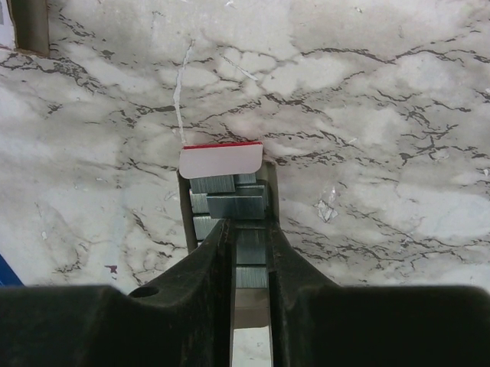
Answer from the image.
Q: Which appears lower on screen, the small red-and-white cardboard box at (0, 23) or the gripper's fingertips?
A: The gripper's fingertips
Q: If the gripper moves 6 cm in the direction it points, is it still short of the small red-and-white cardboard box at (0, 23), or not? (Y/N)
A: N
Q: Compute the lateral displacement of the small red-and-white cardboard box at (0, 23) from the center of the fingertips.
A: Left by 9.1 cm
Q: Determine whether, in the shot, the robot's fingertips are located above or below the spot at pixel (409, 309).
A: Above
